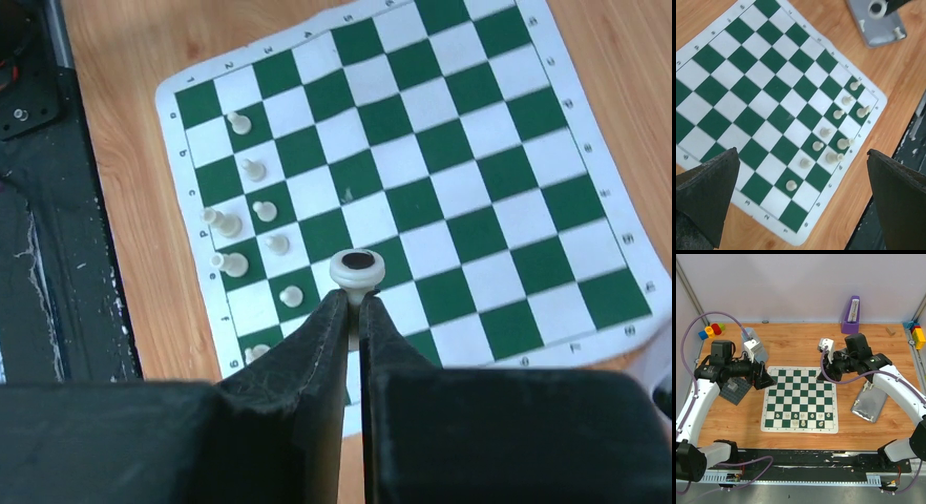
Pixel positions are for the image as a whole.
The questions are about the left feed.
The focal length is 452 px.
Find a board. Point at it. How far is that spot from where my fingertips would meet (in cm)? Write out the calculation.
Where the fingertips would meet: at (354, 304), depth ≈ 14.9 cm
Board: at (479, 201), depth ≈ 34.4 cm
Ahead = object depth - fingertip depth = 34.4 - 14.9 = 19.5 cm
Right of the fingertips ≈ 8.7 cm
Down from the fingertips ≈ -5.5 cm
Total distance = sqrt(ahead^2 + right^2 + down^2) = sqrt(19.5^2 + 8.7^2 + (-5.5)^2) = 22.0 cm
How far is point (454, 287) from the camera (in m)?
0.338
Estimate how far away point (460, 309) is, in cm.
33.5
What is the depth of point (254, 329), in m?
0.358
